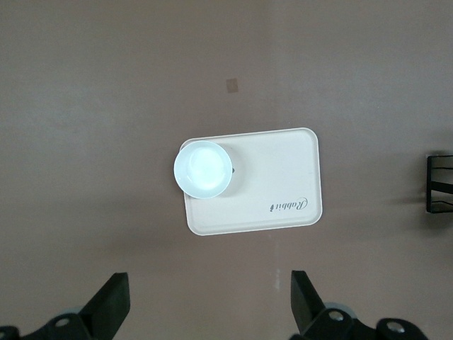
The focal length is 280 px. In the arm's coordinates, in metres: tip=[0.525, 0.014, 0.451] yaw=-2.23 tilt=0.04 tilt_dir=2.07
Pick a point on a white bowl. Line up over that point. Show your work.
White bowl: pixel (203, 166)
Where the gripper would land: (227, 178)
Offset right in the picture ≈ -0.052 m
Offset up in the picture ≈ 0.023 m
Picture right, in the arm's axes = (cos(yaw), sin(yaw)) = (cos(-2.23), sin(-2.23)) = (-0.612, -0.790)
Picture up, in the arm's axes = (-sin(yaw), cos(yaw)) = (0.790, -0.612)
Move = offset right · picture right + offset up · picture up = -0.052 · (-0.612, -0.790) + 0.023 · (0.790, -0.612) = (0.050, 0.027) m
Goal = tip + move = (0.525, 0.014) + (0.050, 0.027) = (0.575, 0.041) m
Length of the move = √(0.050² + 0.027²) = 0.057 m
Lined up before moving (within 0.02 m)? 0.057 ≥ 0.02, so no
